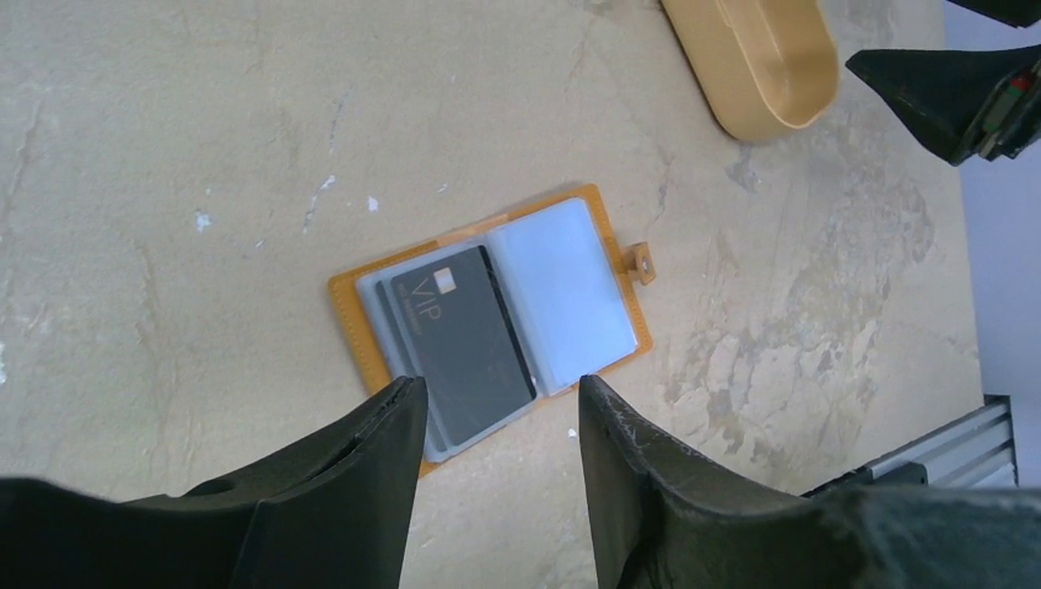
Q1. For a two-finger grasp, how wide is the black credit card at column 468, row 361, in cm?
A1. Close to 5.4 cm.

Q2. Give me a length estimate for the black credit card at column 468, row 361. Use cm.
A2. around 8.4 cm

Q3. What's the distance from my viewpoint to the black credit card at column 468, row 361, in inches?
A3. It's 10.1 in away.

